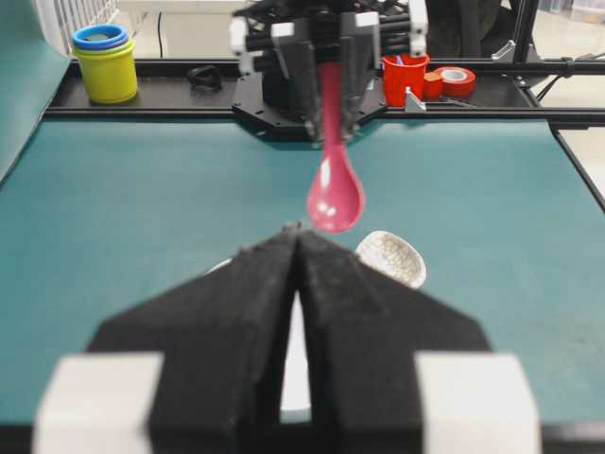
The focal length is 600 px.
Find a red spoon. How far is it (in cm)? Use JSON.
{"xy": [343, 199], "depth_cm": 32.4}
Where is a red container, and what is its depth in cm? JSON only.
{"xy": [404, 70], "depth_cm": 77.9}
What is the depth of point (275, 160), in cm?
70.4
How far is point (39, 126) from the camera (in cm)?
76.5
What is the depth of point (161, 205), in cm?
63.4
